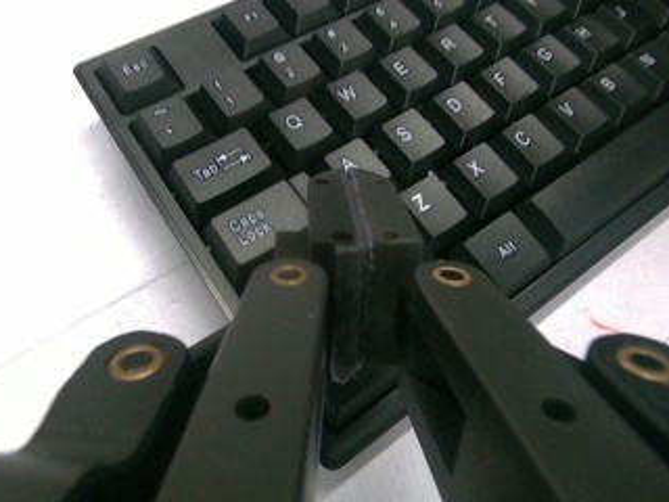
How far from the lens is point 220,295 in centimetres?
10.3

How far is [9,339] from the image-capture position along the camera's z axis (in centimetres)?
10.9

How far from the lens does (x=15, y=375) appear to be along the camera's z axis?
0.345 feet

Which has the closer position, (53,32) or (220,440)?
(220,440)

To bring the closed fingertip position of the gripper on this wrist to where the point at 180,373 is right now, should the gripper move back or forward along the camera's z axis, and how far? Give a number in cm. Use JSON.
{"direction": "back", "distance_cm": 5.1}

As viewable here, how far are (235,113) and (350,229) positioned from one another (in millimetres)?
60

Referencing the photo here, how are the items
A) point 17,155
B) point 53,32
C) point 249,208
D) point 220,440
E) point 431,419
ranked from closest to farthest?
point 220,440
point 431,419
point 249,208
point 17,155
point 53,32

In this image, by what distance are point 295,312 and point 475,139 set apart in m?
0.089

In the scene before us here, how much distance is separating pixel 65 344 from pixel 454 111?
4.69 inches

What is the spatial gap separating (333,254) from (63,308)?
0.268ft

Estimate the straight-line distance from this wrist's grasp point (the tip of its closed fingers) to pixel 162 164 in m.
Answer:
0.048

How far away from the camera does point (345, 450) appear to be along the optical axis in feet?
0.305

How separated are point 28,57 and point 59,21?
0.019m

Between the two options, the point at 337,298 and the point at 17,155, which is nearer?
the point at 337,298

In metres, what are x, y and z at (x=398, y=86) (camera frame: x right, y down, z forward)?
(0.018, -0.047, 0.130)

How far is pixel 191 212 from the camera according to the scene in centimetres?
11.0

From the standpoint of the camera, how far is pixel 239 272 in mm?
103

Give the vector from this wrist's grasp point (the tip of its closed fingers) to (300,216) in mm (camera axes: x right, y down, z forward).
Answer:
(-8, -4, 1)

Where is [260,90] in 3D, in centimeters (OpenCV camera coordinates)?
(-2.1, -4.6, 12.8)

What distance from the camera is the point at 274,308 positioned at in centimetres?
6.3

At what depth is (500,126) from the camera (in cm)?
13.3

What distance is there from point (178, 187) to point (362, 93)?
0.185ft

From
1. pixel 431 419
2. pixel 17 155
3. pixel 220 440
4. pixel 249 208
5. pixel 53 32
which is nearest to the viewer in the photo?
pixel 220 440

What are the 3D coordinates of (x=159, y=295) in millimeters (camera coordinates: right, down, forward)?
(-46, 12, 118)

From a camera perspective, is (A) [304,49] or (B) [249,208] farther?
(A) [304,49]

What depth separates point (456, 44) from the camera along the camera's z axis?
138mm

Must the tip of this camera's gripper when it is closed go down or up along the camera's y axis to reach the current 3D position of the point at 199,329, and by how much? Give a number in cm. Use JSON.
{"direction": "down", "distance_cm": 2.5}
